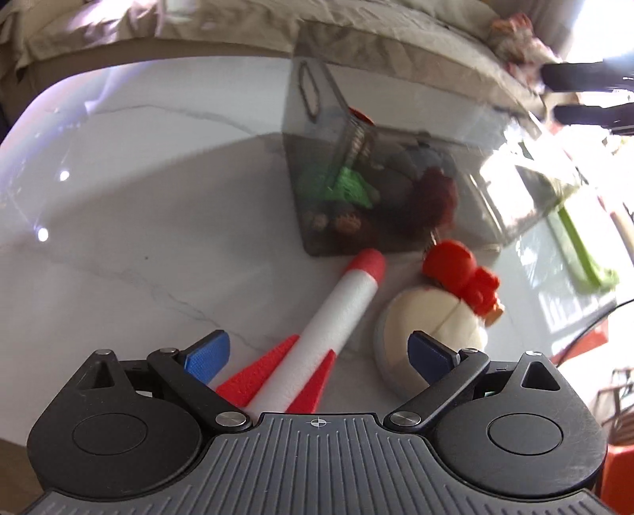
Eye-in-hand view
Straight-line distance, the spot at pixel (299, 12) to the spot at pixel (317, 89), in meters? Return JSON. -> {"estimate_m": 0.80}
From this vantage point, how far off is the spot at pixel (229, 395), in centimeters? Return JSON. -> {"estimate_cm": 16}
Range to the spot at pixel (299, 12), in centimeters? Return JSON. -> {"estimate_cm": 66}
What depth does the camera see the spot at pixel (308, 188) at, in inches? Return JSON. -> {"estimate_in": 9}
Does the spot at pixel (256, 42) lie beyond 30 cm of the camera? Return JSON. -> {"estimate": true}
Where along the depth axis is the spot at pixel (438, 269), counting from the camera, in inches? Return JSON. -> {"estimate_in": 10}
